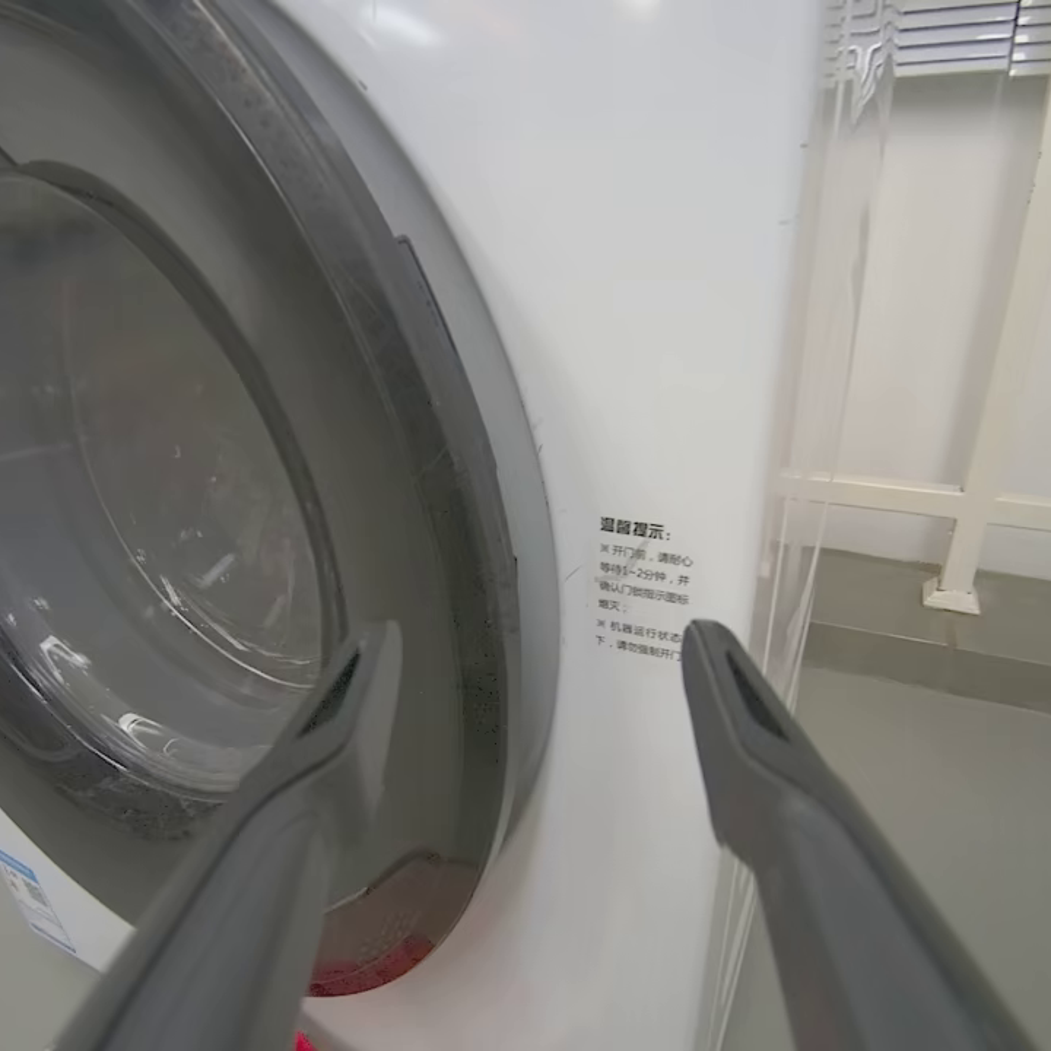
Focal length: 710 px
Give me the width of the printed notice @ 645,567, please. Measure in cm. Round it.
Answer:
4
